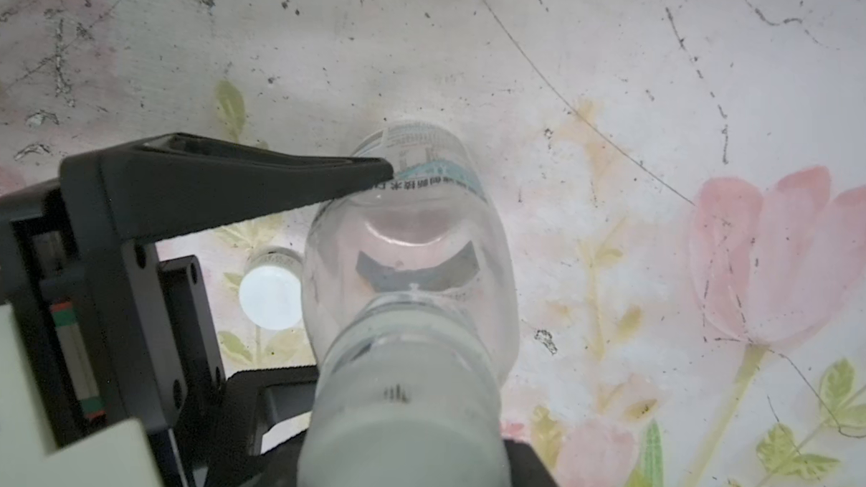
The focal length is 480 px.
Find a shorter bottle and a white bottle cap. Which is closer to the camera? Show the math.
Shorter bottle: at (436, 443), depth ≈ 8.1 cm
White bottle cap: at (269, 290), depth ≈ 26.7 cm
Comparison: 8.1 < 26.7
Closer: shorter bottle
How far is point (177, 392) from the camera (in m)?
0.141
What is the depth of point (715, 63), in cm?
23.3
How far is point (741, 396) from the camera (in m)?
0.289
